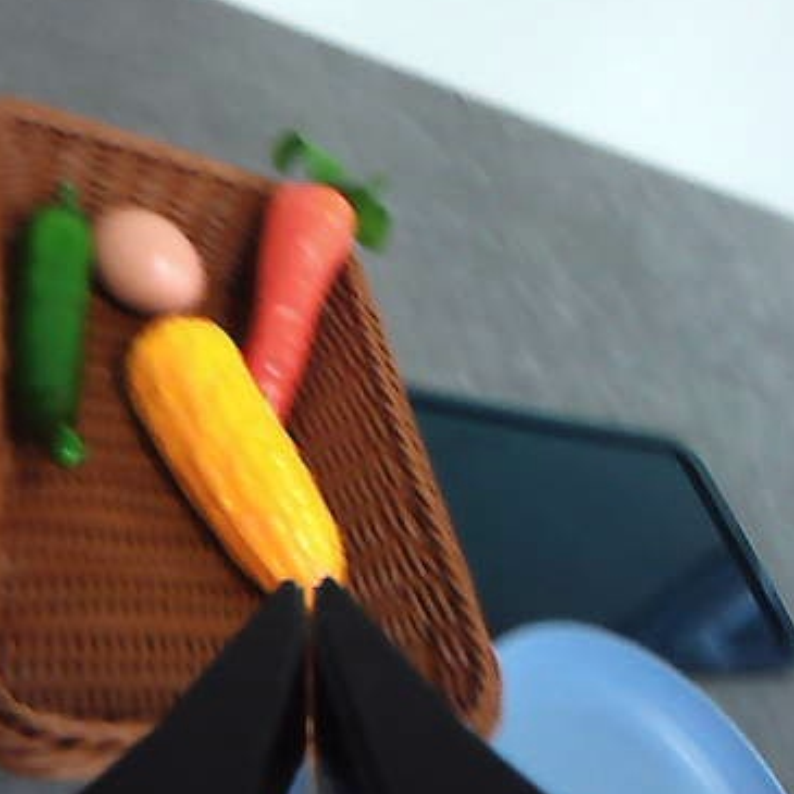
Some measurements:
L/R offset to the basket at 103,553 from the tips? In metres, please. Round it.

Left 0.08m.

How far is the basket at 103,553 beyond where the jaws currently end, along the gripper axis? In metres, please. Round it.

Approx. 0.22m.

